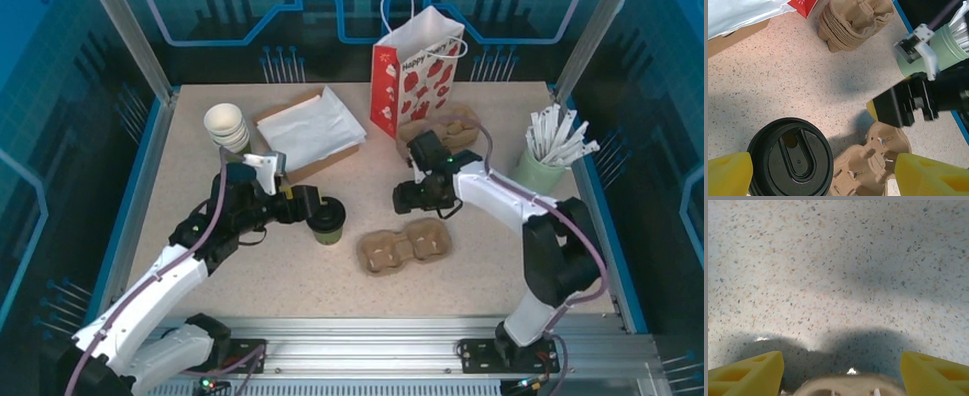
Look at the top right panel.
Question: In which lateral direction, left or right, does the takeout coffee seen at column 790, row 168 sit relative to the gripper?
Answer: left

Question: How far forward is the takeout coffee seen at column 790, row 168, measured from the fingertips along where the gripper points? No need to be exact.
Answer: around 5 centimeters

